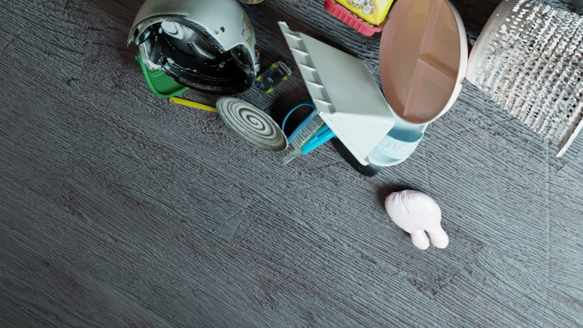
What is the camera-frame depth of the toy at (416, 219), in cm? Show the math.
Edge pixels: (394, 191), (444, 248)
Physical size across the line of sight ≈ 16.1 cm
Size in pixels = √((444 − 394)² + (248 − 191)²) = 76 px
Focal length ≈ 600 px
Distance from the camera = focal length × physical size ÷ size in pixels = 600 × 16.1 ÷ 76 = 127.1 cm
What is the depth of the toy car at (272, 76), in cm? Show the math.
Edge pixels: (259, 89), (287, 65)
Physical size across the line of sight ≈ 7.6 cm
Size in pixels = √((287 − 259)² + (89 − 65)²) = 37 px
Distance from the camera = focal length × physical size ÷ size in pixels = 600 × 7.6 ÷ 37 = 123.2 cm
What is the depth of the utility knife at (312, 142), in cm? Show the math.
Edge pixels: (282, 160), (332, 131)
Physical size across the line of sight ≈ 12.5 cm
Size in pixels = √((332 − 282)² + (160 − 131)²) = 58 px
Distance from the camera = focal length × physical size ÷ size in pixels = 600 × 12.5 ÷ 58 = 129.3 cm
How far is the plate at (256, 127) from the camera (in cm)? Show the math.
Edge pixels: (217, 101), (286, 147)
Physical size across the line of sight ≈ 17.6 cm
Size in pixels = √((286 − 217)² + (147 − 101)²) = 83 px
Distance from the camera = focal length × physical size ÷ size in pixels = 600 × 17.6 ÷ 83 = 127.2 cm
